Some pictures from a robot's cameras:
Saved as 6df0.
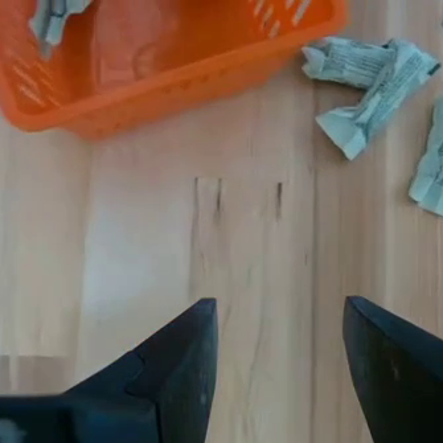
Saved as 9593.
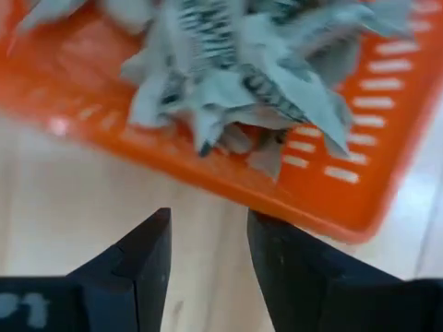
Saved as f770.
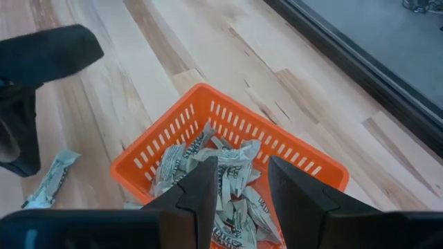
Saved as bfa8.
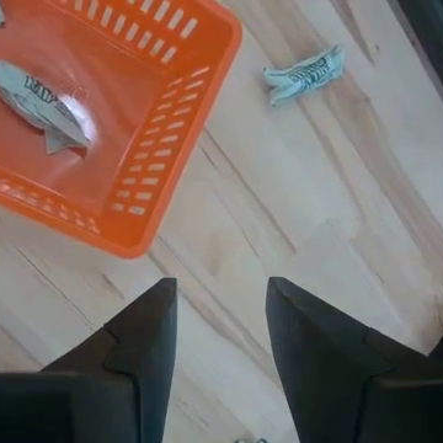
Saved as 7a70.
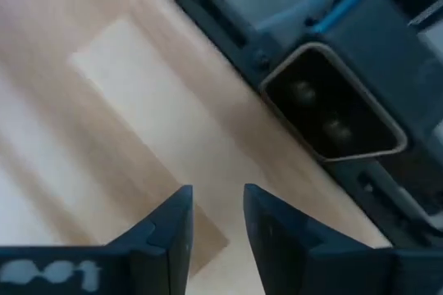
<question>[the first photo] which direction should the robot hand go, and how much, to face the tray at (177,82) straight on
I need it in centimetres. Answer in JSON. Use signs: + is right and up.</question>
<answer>{"right_cm": -3.2, "up_cm": 5.7}</answer>
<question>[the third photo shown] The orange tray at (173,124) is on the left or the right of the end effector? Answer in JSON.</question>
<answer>{"answer": "left"}</answer>
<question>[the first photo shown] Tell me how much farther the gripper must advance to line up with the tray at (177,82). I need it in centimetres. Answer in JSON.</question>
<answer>{"answer_cm": 4.7}</answer>
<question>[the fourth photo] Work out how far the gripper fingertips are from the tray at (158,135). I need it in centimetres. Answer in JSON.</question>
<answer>{"answer_cm": 10.7}</answer>
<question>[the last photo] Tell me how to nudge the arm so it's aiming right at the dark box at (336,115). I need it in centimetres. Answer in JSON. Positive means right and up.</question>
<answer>{"right_cm": 3.6, "up_cm": 3.6}</answer>
